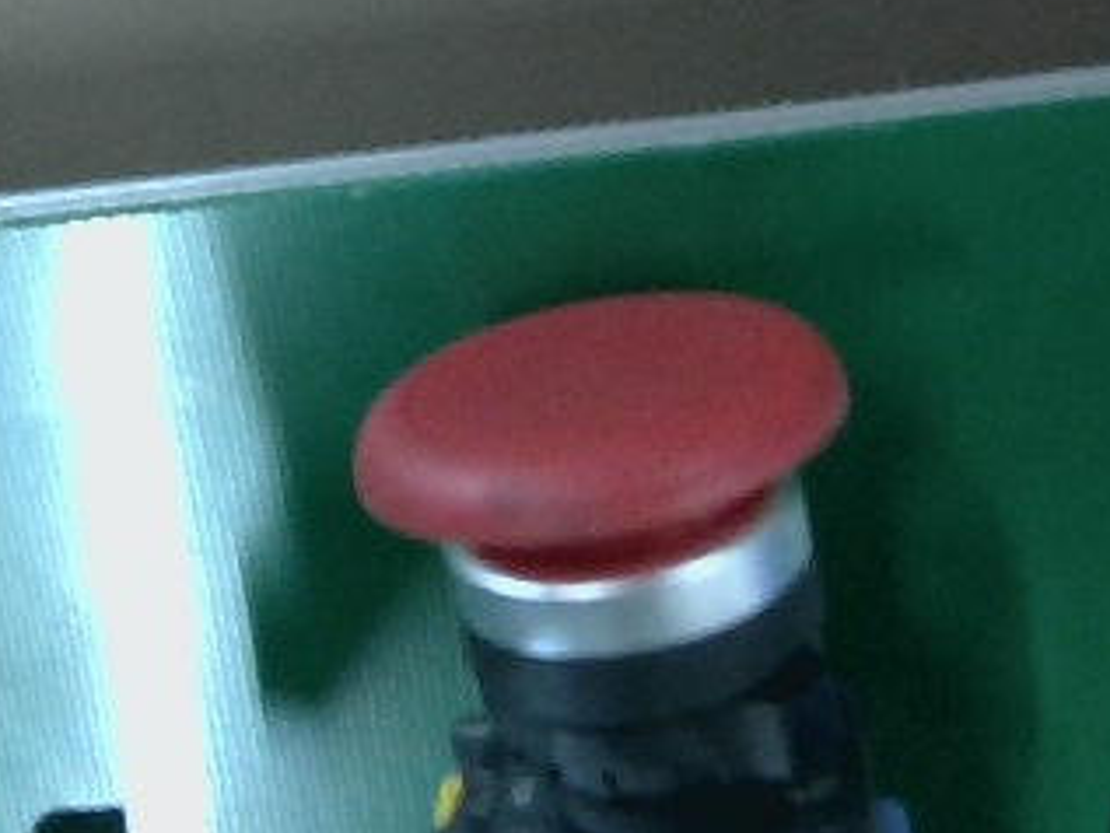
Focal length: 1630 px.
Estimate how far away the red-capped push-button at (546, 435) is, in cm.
13.6
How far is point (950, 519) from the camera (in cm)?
15.0
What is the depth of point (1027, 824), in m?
0.154
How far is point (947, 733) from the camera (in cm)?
15.4
